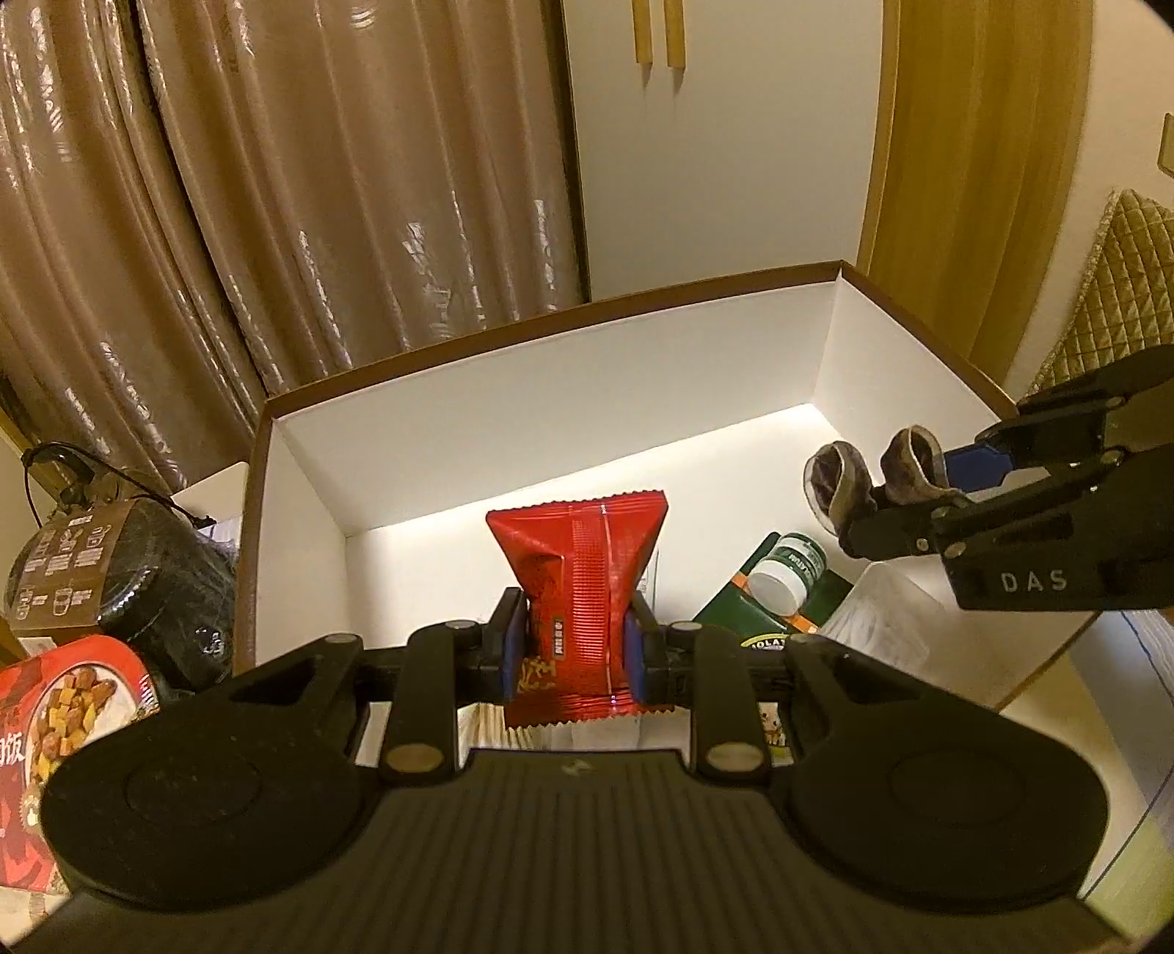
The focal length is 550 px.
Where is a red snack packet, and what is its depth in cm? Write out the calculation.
Pixel: (577, 558)
Opposite edges: (576, 502), (597, 716)
Size in pixels = sqrt((597 - 576)^2 + (716 - 502)^2) = 215 px
Physical size: about 5.8 cm
Depth = focal length * physical size / size in pixels = 550 * 5.8 / 215 = 14.8 cm
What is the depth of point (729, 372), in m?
0.325
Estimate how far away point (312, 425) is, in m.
0.258
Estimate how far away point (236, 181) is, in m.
0.845
